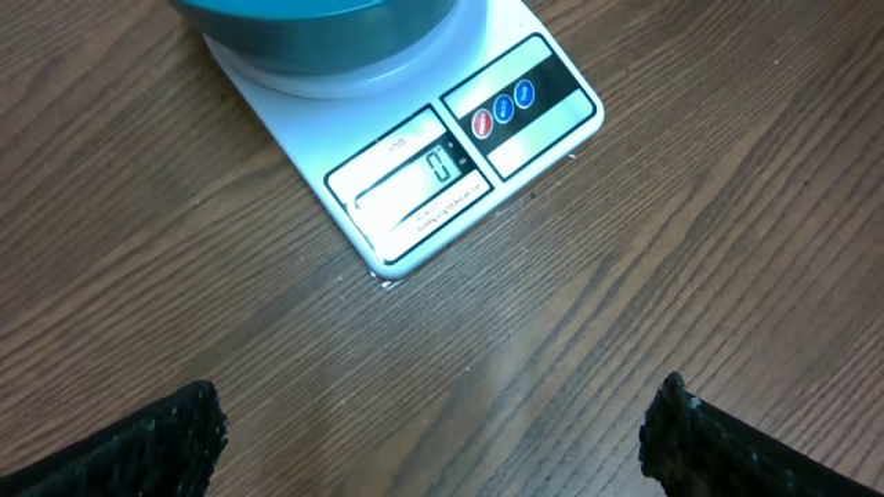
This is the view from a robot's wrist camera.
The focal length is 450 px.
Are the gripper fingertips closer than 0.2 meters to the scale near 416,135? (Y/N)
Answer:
Y
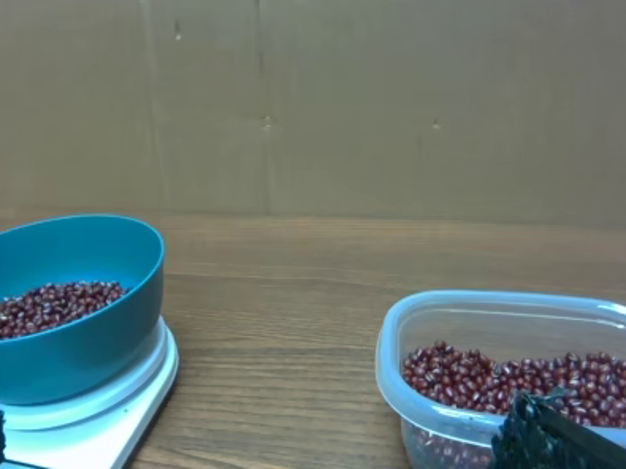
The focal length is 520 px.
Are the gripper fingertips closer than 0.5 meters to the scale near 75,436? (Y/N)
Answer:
Y
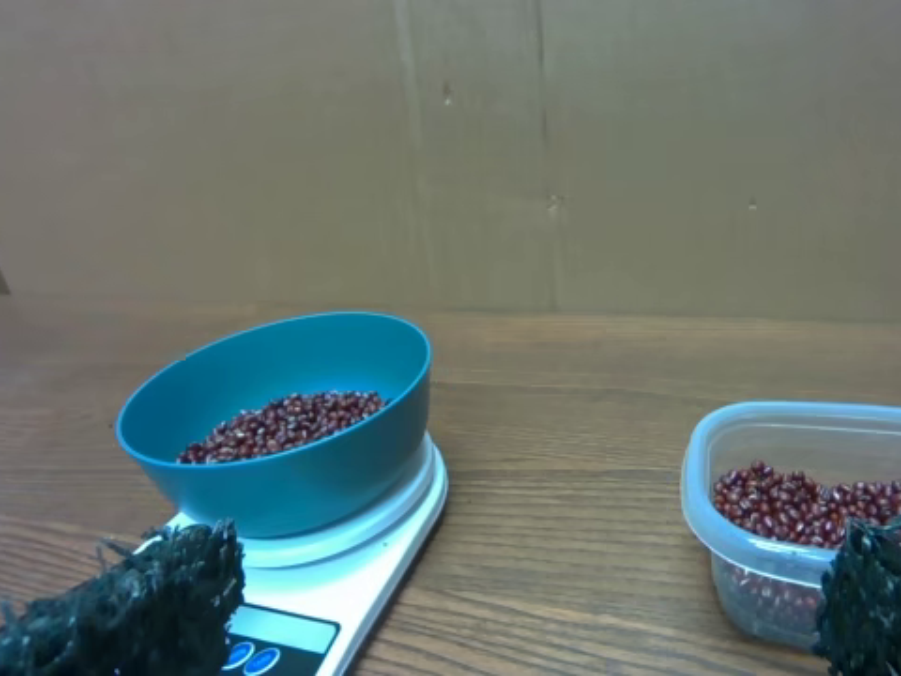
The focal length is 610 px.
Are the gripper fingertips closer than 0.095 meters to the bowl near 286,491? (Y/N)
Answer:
N
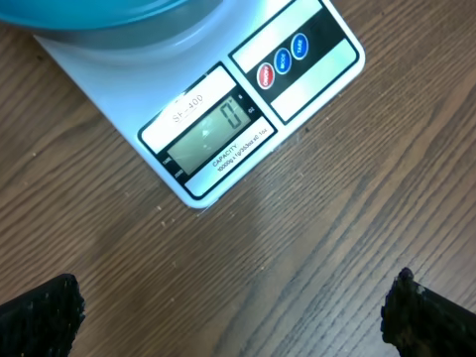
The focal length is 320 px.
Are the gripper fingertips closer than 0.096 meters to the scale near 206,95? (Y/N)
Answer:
N
